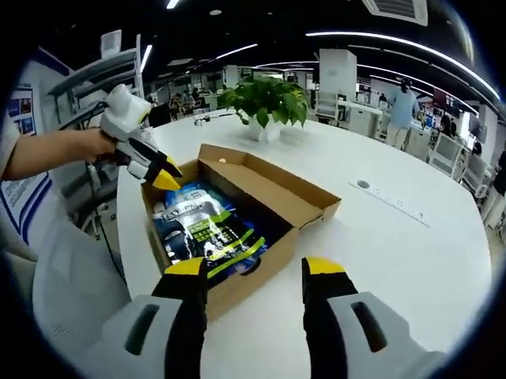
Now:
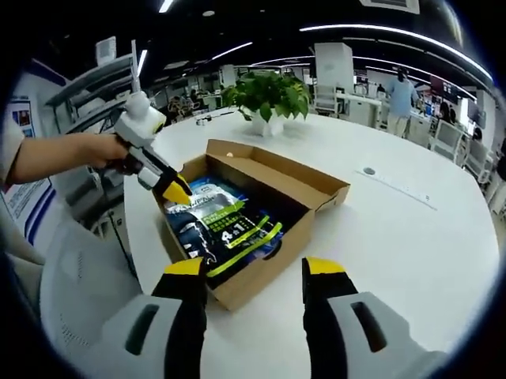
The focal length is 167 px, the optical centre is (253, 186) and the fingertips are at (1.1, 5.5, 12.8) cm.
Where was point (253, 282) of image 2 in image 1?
[232, 295]
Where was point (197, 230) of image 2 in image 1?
[182, 238]
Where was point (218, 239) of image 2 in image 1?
[201, 250]
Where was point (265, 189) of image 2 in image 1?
[252, 201]
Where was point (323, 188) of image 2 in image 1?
[313, 200]
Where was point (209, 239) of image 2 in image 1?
[192, 249]
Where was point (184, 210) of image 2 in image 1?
[171, 217]
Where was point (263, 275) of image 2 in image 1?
[242, 288]
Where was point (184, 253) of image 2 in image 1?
[167, 261]
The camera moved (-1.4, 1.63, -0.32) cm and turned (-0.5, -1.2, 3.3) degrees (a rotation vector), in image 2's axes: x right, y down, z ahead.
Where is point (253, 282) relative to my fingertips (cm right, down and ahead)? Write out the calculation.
In image 1: (232, 295)
Lens distortion: too large to triangulate
Depth ≈ 16.8 cm
Right of the camera ≈ 0.0 cm
Down from the camera ≈ 10.9 cm
From the fingertips = (right, down, depth) - fingertips = (0.0, 10.9, 16.8) - (1.1, 5.5, 12.8) = (-1.1, 5.4, 4.0) cm
Is that point where the fingertips would close? no
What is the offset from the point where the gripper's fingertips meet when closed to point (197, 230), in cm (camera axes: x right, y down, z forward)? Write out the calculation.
In image 1: (182, 238)
Lens distortion: too large to triangulate
Depth ≈ 21.6 cm
Right of the camera ≈ -7.8 cm
Down from the camera ≈ 6.0 cm
From the fingertips = (right, down, depth) - fingertips = (-7.8, 6.0, 21.6) - (1.1, 5.5, 12.8) = (-8.9, 0.5, 8.8) cm
Is that point where the fingertips would close? no
